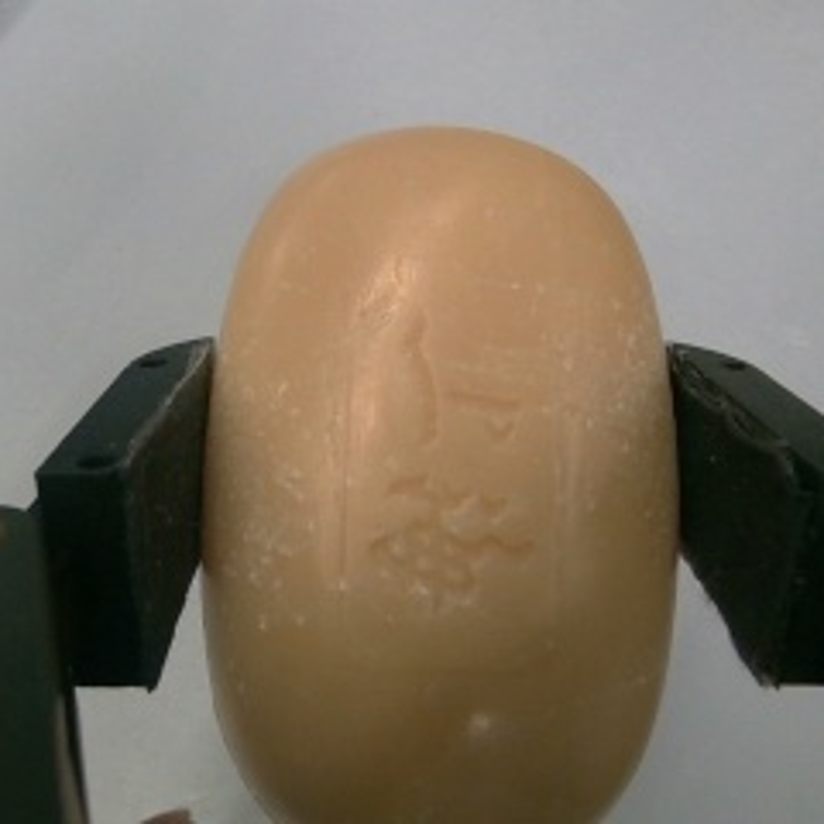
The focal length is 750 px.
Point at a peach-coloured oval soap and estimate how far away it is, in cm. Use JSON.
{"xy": [441, 444], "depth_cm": 8.1}
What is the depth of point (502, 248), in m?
0.090
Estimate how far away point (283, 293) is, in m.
0.092
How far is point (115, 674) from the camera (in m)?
0.078
